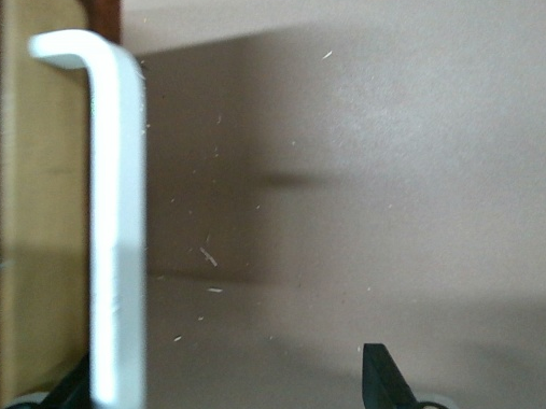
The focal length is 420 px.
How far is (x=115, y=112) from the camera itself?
112 millimetres

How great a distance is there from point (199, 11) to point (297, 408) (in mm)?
269

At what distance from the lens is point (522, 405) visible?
0.703 ft

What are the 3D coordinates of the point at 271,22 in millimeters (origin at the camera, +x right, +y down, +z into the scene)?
(-1, -116, 262)

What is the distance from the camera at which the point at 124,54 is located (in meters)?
0.119

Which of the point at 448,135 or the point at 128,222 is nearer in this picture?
the point at 128,222

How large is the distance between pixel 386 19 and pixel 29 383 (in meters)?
0.238

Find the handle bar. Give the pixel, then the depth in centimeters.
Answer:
(117, 238), 11.2 centimeters

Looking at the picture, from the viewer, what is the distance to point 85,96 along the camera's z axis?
14.0cm

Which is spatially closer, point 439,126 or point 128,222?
point 128,222

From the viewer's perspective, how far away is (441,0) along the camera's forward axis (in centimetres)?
22.4

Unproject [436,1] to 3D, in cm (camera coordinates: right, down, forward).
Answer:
(8.9, -11.0, 22.5)

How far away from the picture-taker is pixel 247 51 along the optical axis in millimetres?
270

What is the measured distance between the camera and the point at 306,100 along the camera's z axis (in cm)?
25.5

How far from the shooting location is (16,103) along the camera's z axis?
0.120 metres

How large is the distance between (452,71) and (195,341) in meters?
0.234

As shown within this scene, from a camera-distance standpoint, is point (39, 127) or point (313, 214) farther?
point (313, 214)

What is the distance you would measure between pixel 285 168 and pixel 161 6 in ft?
0.498
